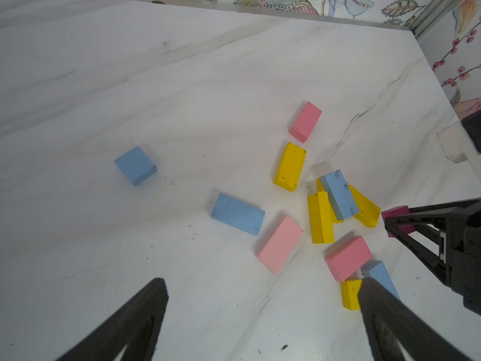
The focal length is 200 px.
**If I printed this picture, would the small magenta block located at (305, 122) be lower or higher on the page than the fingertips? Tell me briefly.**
In the picture, the small magenta block located at (305, 122) appears higher than the fingertips.

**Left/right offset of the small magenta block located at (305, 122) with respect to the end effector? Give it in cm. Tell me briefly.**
Something like 6.4 centimetres to the right.

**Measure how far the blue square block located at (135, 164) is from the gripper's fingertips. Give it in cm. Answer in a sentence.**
I'd put it at 20.0 centimetres.

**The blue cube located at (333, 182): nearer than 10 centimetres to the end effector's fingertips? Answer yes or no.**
no

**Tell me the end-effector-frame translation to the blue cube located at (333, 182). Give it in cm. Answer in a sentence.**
Shift 9.4 centimetres to the right, 4.2 centimetres down and 17.7 centimetres forward.

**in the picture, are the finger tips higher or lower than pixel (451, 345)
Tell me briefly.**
The finger tips are higher in the picture.

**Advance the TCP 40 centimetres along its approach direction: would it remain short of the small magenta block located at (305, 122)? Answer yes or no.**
no

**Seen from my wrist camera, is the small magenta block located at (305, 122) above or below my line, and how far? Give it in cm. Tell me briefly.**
1.7 centimetres up in the tool frame.

